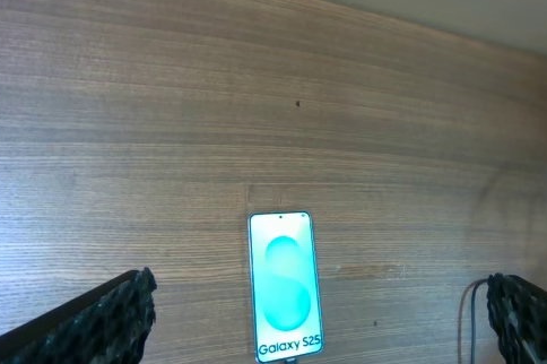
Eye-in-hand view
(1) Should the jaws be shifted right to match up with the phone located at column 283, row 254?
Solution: no
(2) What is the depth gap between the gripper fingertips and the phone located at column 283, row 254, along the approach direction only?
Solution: 23.3 cm
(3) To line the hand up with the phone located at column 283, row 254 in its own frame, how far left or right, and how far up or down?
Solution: left: 4.6 cm, down: 18.6 cm
